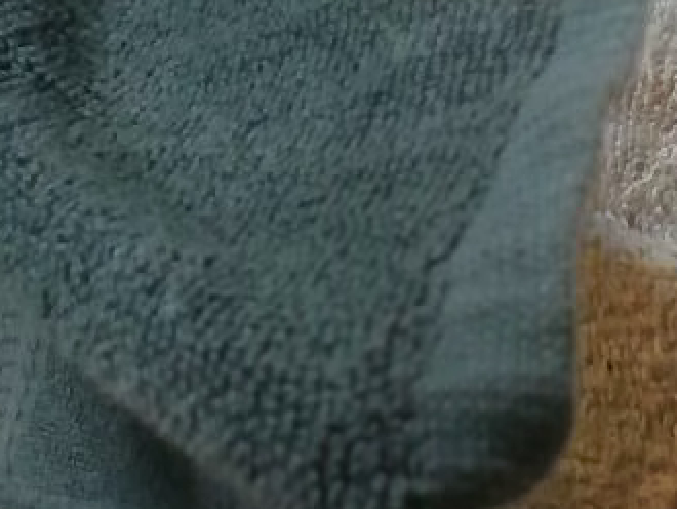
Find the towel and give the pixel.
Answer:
(214,150)

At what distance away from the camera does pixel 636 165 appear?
0.804ft

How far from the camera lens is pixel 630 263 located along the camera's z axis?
0.244 m

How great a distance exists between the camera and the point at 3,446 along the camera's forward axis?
196 mm

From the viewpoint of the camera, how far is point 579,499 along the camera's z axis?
24.4 centimetres

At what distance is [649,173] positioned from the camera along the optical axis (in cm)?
24.4

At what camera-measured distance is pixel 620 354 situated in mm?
245

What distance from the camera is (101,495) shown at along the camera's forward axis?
18.8cm

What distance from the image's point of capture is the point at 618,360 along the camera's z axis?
0.245m
